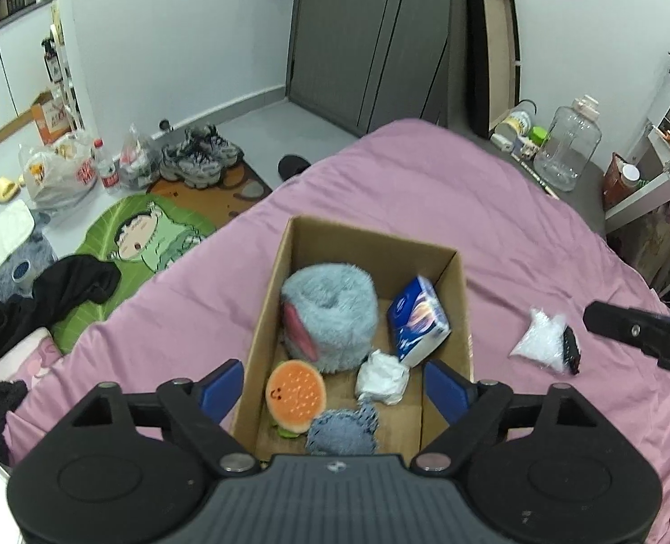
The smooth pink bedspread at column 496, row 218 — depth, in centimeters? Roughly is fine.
Looks like 45 centimeters.
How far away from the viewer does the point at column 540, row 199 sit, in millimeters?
Estimated at 499 millimeters.
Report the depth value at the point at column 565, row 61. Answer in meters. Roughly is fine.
It's about 0.65 meters away.
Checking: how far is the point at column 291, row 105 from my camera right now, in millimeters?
Maybe 1474 millimeters.
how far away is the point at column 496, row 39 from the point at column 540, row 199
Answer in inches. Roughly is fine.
They're about 20 inches apart.
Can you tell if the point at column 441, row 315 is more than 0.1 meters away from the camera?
Yes
